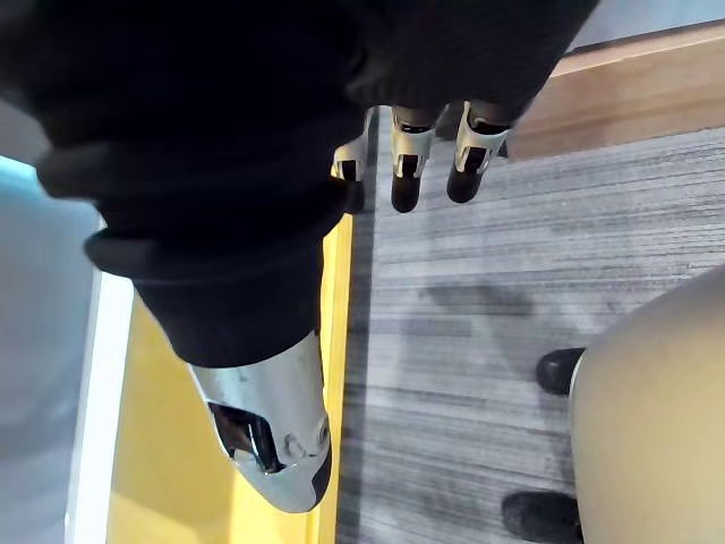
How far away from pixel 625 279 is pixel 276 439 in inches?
23.58

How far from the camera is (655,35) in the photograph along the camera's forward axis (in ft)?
1.133

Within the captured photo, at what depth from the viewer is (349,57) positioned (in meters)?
0.050

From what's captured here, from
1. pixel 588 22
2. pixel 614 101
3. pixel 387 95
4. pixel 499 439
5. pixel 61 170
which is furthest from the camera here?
pixel 499 439

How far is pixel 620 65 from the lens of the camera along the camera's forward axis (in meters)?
0.381

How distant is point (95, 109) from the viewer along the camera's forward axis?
3.9 centimetres

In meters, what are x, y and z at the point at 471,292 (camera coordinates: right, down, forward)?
(0.200, 0.015, 0.589)

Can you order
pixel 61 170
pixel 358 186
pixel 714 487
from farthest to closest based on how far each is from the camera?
pixel 358 186 → pixel 714 487 → pixel 61 170

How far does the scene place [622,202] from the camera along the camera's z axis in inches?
20.42

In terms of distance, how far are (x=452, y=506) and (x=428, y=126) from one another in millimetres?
600

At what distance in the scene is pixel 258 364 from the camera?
58mm

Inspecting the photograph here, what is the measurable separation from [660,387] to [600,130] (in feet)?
1.724

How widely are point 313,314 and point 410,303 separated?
1.899 feet

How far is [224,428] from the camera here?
0.208 feet

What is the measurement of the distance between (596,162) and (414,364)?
43.6 cm

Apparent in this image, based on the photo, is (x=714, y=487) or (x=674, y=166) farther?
(x=674, y=166)

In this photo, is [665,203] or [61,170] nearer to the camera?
[61,170]

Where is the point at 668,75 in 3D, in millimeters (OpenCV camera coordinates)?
(360, -239, 389)

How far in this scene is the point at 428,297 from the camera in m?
0.619

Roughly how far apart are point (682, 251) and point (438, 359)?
14.84 inches

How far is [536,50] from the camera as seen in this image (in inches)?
2.39

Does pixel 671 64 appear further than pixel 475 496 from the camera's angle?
No

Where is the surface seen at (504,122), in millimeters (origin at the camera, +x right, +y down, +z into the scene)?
(52, -56, 120)
